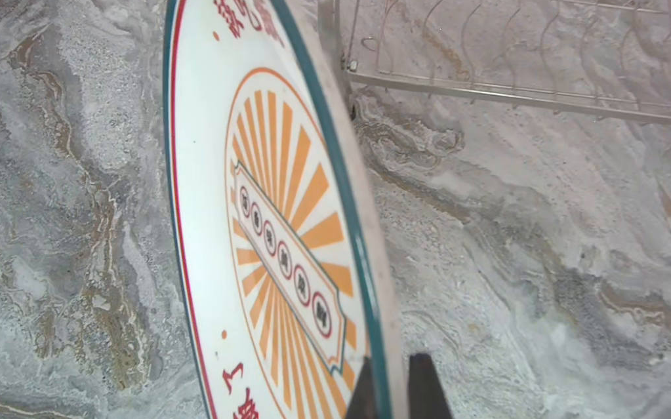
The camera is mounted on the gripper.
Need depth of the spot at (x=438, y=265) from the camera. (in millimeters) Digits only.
362
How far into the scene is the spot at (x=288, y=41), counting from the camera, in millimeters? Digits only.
82
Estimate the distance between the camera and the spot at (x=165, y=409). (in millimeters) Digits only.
360
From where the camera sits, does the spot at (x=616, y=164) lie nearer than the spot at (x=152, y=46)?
yes
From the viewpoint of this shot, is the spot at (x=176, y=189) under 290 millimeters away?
yes
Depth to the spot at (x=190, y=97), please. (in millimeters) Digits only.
191
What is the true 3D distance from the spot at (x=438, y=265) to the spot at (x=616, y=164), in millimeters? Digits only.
178
